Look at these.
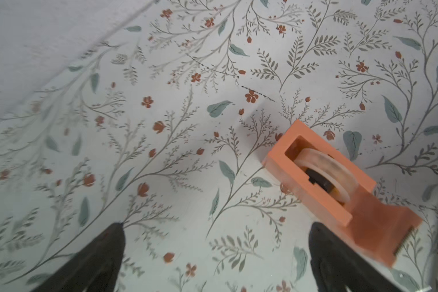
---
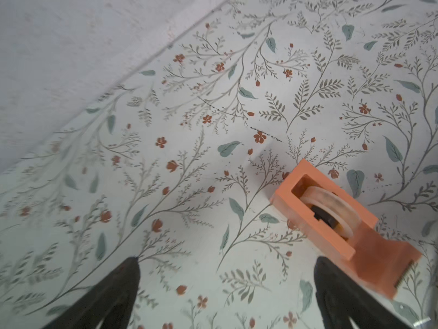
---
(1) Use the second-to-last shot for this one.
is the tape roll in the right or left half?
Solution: Right.
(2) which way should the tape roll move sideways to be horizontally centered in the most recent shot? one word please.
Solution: Left.
